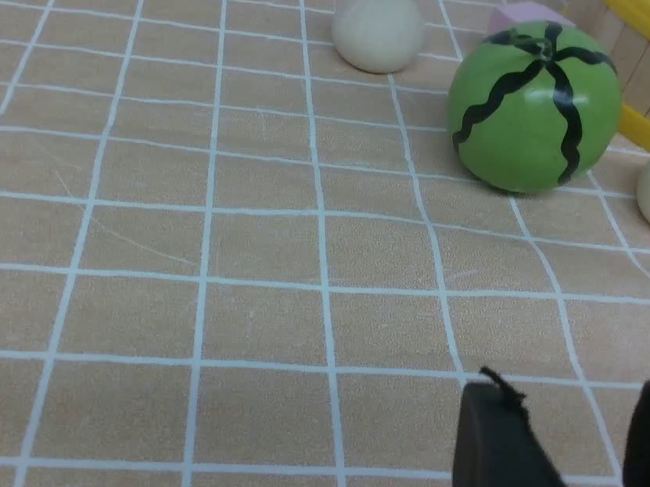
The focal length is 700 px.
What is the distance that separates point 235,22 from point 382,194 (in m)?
0.165

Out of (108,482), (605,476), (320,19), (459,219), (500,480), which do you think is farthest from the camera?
(320,19)

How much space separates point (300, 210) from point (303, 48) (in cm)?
14.4

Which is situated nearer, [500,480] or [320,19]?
[500,480]

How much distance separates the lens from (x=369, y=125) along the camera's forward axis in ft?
1.220

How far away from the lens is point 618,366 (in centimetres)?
28.1

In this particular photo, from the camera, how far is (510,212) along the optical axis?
34.0cm

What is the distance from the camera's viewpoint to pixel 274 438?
22.9 centimetres

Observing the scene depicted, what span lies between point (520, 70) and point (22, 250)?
215mm

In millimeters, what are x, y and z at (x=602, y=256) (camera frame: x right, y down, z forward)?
(126, 6, 328)

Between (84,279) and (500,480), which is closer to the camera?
(500,480)

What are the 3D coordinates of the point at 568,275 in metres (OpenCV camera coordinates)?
(0.106, 0.014, 0.314)

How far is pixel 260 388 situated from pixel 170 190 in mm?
108

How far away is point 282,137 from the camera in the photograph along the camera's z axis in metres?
0.349

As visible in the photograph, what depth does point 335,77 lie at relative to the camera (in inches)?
15.72

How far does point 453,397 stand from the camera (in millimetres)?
255

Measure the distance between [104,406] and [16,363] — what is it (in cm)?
3.4

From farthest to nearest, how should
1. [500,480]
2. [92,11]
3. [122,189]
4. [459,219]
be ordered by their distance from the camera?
[92,11]
[459,219]
[122,189]
[500,480]

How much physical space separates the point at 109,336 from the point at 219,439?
5.5cm

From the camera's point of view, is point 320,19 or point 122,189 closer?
point 122,189

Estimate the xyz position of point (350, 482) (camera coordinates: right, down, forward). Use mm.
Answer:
(8, 76, 223)

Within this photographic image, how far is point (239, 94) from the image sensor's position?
370 millimetres

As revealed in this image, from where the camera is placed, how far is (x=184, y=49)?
392 millimetres
